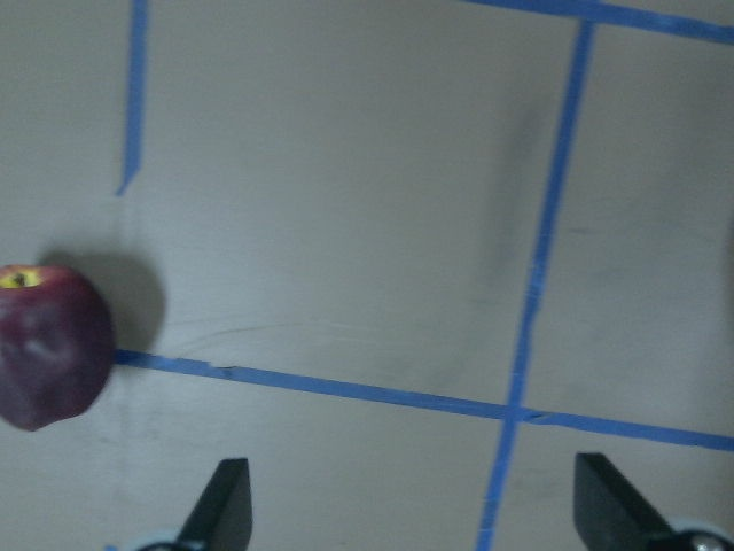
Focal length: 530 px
The left-right offset of the red apple at (57,333) with respect to the end effector is 0.173 meters left.
The camera sees the red apple at (57,333) at a depth of 0.275 meters.
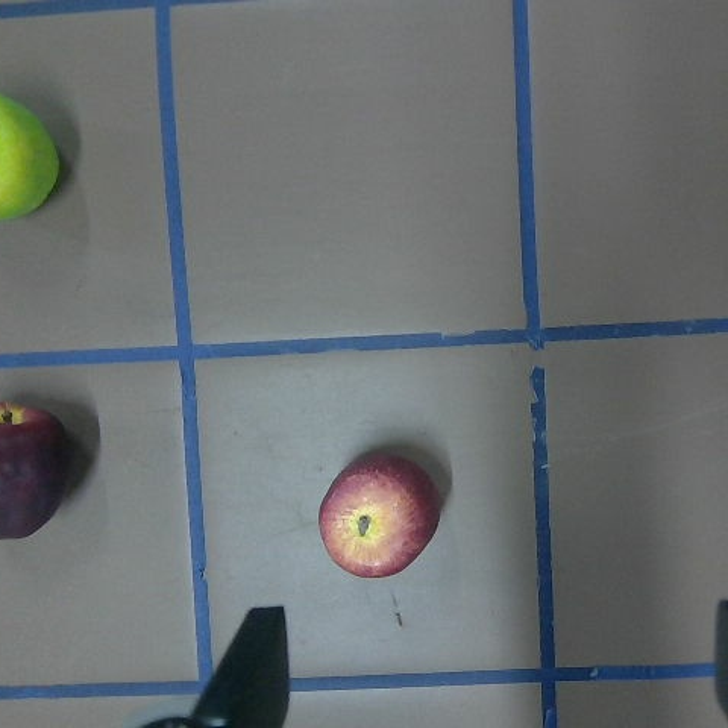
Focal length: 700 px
The left-right offset of the red apple at (382,504) with respect to the end effector is 0.050 meters left.
The camera sees the red apple at (382,504) at a depth of 0.426 meters.
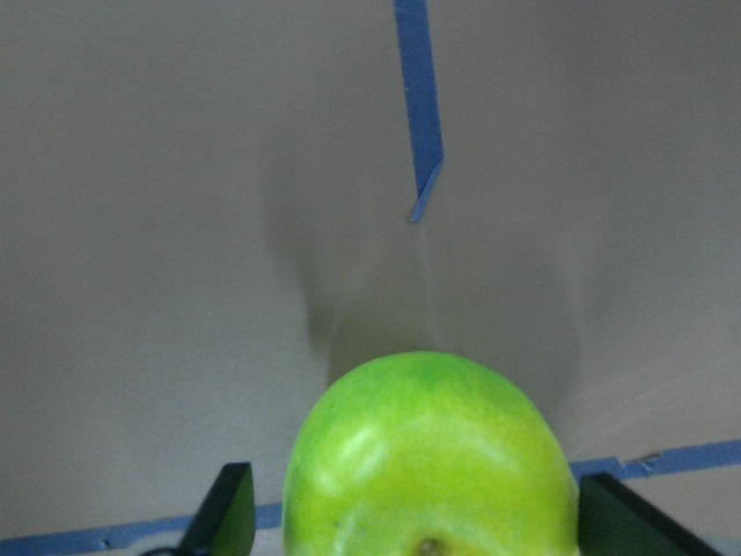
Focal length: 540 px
The camera sees the green apple at (423,456) at a depth of 0.141 meters.
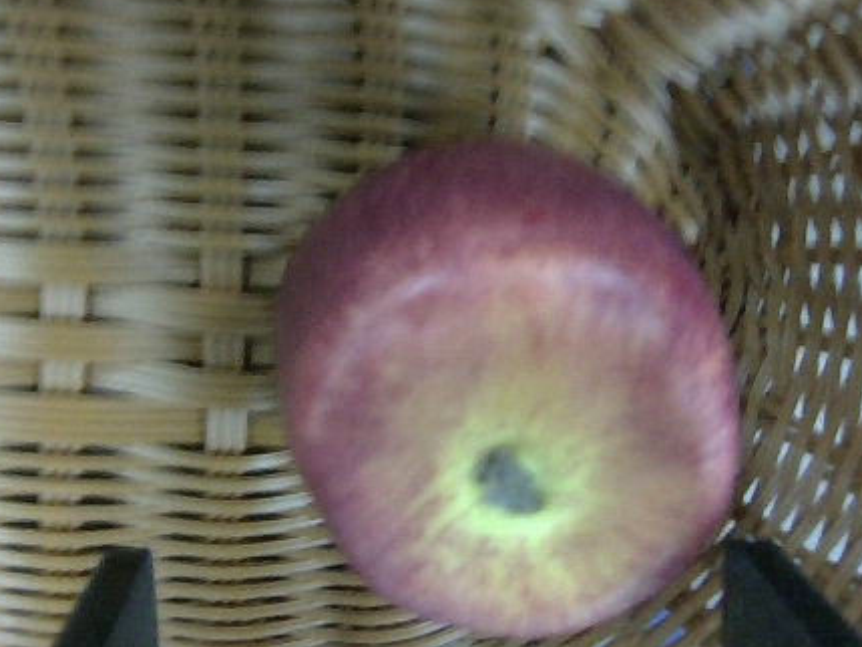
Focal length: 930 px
The camera sees the red apple at (509,362) at a depth of 0.154 meters.
